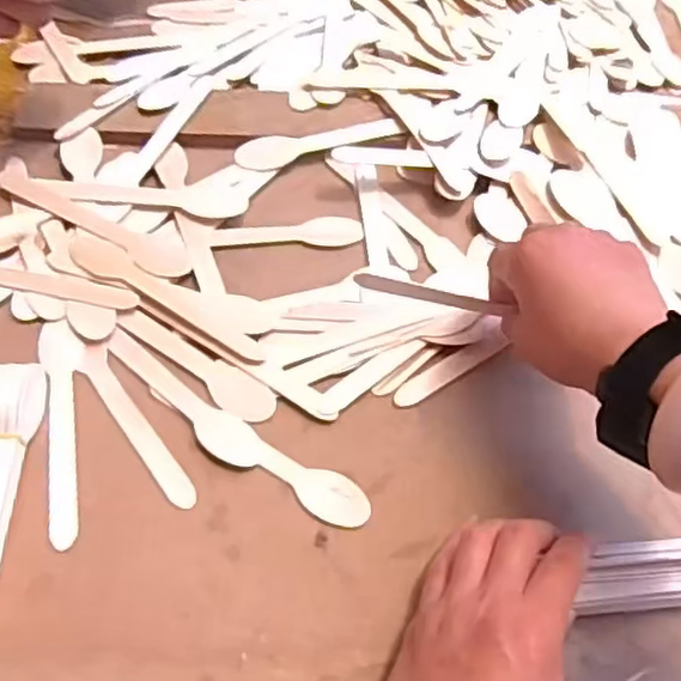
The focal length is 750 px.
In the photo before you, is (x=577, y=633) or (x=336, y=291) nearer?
(x=577, y=633)

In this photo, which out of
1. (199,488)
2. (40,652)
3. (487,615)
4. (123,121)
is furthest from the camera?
(123,121)

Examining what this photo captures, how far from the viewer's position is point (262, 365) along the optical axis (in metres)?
0.47

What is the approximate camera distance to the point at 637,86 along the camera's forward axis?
0.63 meters

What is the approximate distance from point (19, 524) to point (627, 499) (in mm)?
346

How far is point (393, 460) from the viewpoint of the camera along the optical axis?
0.44m

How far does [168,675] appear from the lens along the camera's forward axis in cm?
37.2

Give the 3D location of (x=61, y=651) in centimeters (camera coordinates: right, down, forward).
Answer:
(-14.2, 16.1, 37.6)

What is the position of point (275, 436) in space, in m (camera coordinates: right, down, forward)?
(-0.038, 0.060, 0.447)

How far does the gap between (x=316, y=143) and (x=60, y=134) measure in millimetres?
187

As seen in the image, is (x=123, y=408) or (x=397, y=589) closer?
(x=397, y=589)

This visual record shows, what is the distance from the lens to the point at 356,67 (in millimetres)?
625

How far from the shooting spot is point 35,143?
583 mm

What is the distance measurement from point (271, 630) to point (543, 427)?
0.20m

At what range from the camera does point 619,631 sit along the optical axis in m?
0.38

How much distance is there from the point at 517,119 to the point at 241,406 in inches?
12.18

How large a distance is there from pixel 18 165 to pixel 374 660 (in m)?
0.43

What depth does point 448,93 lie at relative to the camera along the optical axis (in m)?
0.59

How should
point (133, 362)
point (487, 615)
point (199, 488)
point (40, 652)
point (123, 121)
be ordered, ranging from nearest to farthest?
point (487, 615), point (40, 652), point (199, 488), point (133, 362), point (123, 121)

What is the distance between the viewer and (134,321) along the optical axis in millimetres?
490

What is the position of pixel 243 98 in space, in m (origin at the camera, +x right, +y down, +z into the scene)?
(-0.073, -0.182, 0.603)

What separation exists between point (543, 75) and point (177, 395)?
0.39 metres
